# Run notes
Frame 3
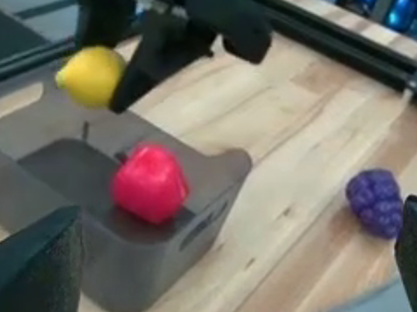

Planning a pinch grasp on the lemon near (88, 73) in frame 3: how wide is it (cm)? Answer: about 3.8 centimeters
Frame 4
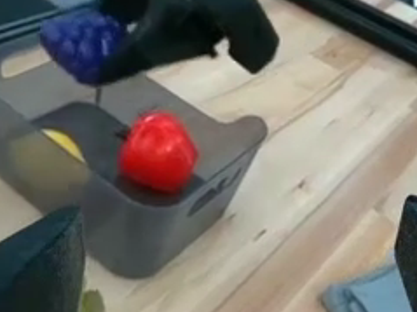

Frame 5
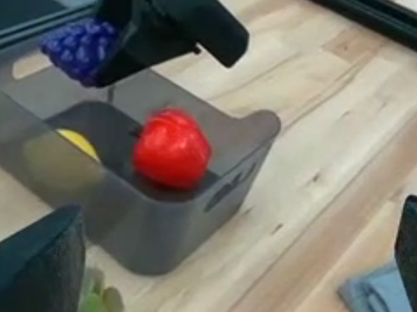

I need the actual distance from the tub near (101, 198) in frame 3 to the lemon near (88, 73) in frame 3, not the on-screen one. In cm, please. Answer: about 13.5 centimeters
